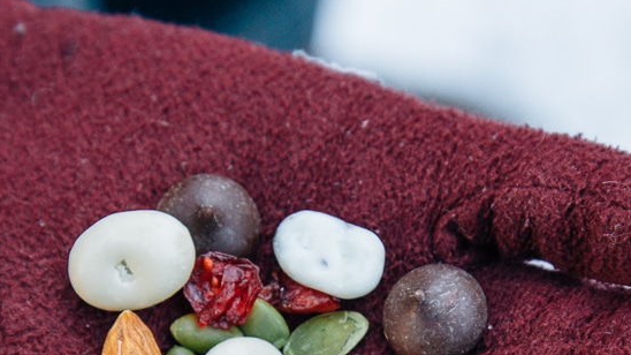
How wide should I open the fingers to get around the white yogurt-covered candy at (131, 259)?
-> 0.5 inches
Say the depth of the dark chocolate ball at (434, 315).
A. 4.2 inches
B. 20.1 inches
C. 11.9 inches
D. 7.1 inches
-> D.
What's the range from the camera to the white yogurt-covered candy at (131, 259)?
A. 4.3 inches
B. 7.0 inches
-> B.
